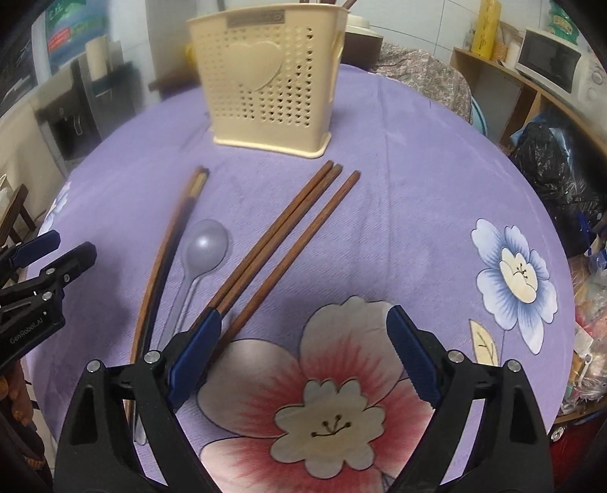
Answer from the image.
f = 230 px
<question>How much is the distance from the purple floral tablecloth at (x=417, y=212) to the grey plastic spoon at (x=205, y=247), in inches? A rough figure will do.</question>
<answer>7in</answer>
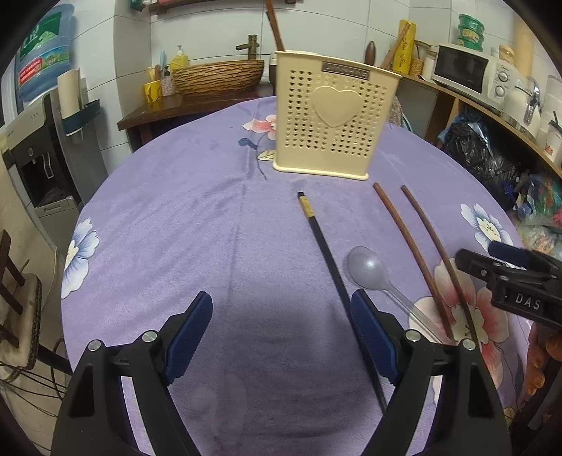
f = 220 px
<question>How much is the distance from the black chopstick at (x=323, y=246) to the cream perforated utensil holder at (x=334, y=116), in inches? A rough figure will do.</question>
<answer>6in</answer>
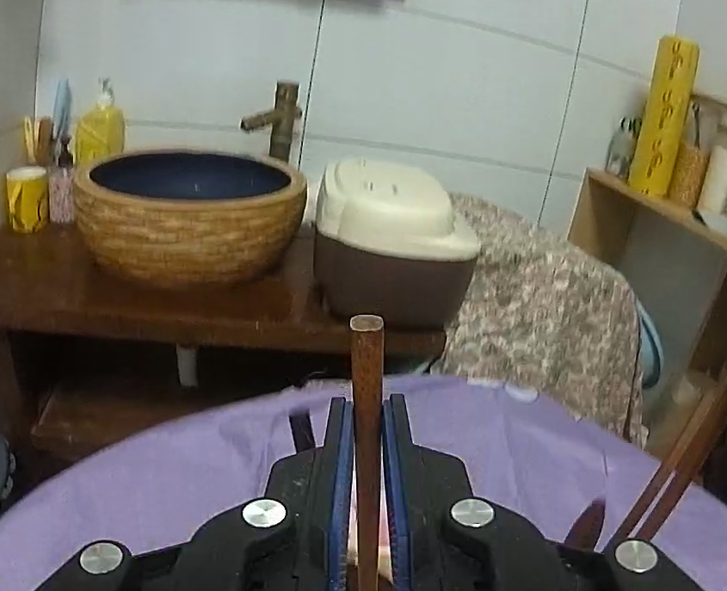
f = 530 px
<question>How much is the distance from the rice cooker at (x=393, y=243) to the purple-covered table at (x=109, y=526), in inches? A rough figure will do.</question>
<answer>18in</answer>
